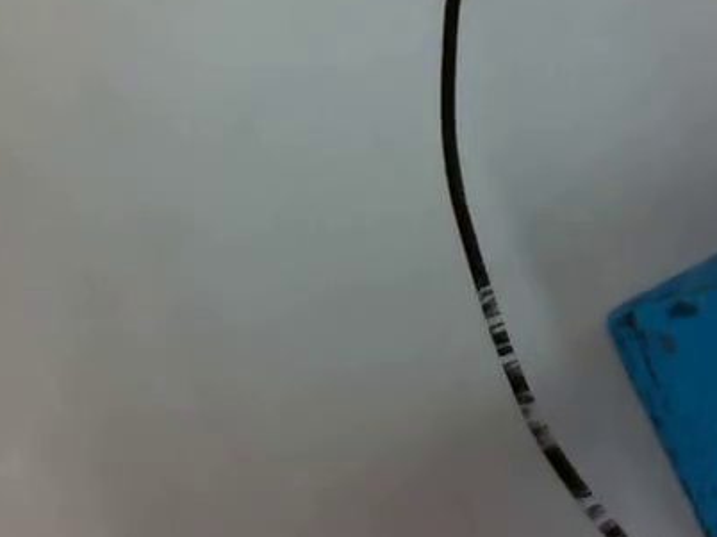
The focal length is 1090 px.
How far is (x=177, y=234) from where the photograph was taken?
0.492 ft

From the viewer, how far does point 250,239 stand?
0.500 feet

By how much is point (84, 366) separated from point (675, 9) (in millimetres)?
108

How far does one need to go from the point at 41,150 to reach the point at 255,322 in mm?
37

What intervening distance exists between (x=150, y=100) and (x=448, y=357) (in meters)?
0.06

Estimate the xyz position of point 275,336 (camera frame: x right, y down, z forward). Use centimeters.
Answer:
(-1.1, 0.9, 15.1)

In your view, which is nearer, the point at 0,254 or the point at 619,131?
the point at 0,254

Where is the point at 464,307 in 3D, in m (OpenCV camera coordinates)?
(0.015, 0.006, 0.159)

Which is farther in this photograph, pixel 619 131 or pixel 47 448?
pixel 619 131

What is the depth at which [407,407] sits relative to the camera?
15.4 centimetres

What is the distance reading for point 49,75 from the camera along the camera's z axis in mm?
149

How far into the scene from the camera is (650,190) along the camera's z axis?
0.556 feet

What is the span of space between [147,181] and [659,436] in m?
0.08

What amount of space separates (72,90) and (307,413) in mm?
55

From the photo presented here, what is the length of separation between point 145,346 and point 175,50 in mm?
42

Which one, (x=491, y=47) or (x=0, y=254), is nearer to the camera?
(x=0, y=254)

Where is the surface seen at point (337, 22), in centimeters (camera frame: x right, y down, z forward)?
(-0.3, -3.7, 16.1)

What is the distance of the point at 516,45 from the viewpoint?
168 millimetres

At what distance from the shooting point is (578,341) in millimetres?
162

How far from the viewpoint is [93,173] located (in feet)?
0.49

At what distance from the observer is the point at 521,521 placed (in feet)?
0.51
